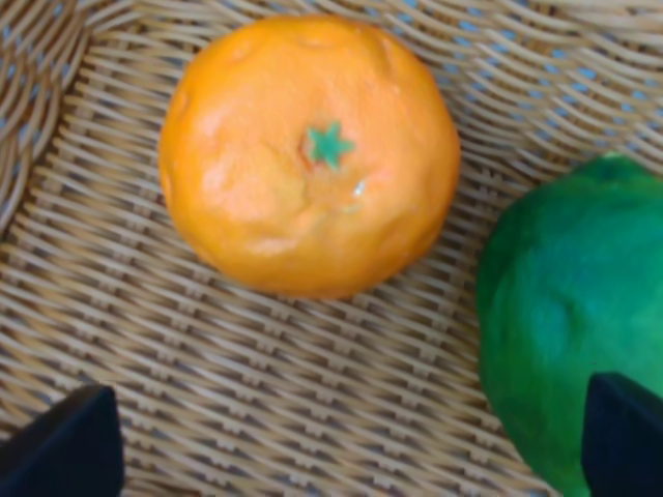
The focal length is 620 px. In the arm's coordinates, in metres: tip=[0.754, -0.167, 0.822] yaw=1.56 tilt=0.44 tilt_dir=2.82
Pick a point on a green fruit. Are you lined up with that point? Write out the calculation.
Green fruit: at (570, 331)
Where the gripper would land: (311, 359)
Gap right in the picture ≈ 0.052 m
Gap up in the picture ≈ 0.013 m
Picture right, in the arm's axes = (cos(yaw), sin(yaw)) = (cos(1.56), sin(1.56)) = (0.011, 1.000)
Picture up, in the arm's axes = (-sin(yaw), cos(yaw)) = (-1.000, 0.011)
Move = gap right × picture right + gap up × picture up = 0.052 × (0.011, 1.000) + 0.013 × (-1.000, 0.011) = (-0.012, 0.052) m
New position = tip + move = (0.754, -0.167) + (-0.012, 0.052) = (0.742, -0.115) m
Length of the move = √((-0.012)² + 0.052²) = 0.053 m
Lined up (within 0.02 m)? 0.053 ≥ 0.02, so no
